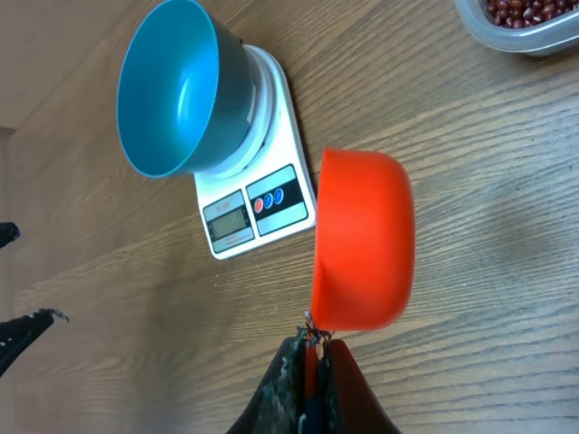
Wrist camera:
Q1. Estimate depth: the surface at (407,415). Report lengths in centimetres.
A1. 31.4 centimetres.

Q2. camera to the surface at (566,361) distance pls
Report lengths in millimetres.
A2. 243 millimetres.

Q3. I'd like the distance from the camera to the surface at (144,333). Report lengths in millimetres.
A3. 568 millimetres.

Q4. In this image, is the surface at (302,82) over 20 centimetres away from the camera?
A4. Yes.

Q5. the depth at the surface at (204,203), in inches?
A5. 18.0 inches.

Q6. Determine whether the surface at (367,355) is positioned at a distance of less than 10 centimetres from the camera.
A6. No.

